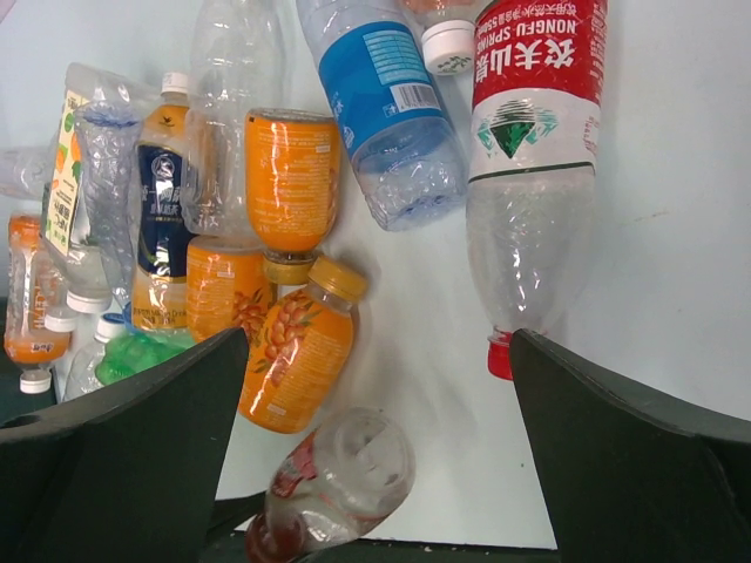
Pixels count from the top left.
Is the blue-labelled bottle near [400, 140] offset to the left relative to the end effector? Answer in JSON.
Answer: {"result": false}
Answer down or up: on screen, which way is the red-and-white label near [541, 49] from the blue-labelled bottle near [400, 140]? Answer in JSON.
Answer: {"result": "up"}
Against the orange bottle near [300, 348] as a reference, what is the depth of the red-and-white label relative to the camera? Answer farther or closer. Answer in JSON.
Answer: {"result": "closer"}
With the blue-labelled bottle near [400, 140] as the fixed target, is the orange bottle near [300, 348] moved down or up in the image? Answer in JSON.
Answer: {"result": "up"}
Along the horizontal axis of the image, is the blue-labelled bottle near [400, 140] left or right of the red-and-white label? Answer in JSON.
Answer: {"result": "left"}
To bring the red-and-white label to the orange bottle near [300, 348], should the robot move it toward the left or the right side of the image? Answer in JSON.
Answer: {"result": "left"}
